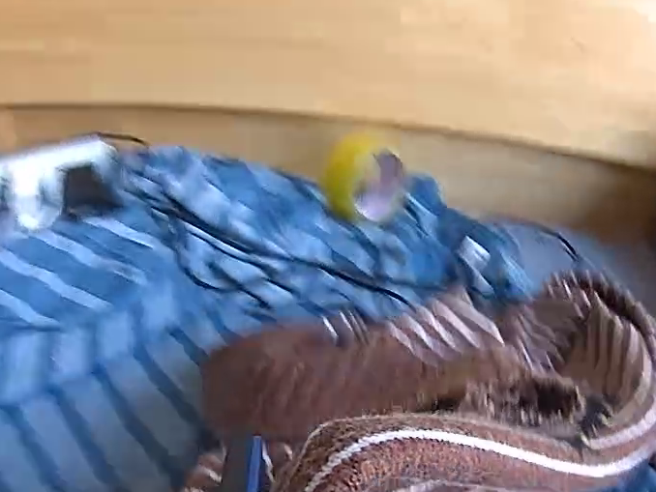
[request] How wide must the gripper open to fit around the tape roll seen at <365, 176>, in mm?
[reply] 92 millimetres
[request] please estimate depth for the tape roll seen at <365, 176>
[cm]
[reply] 60.0 centimetres
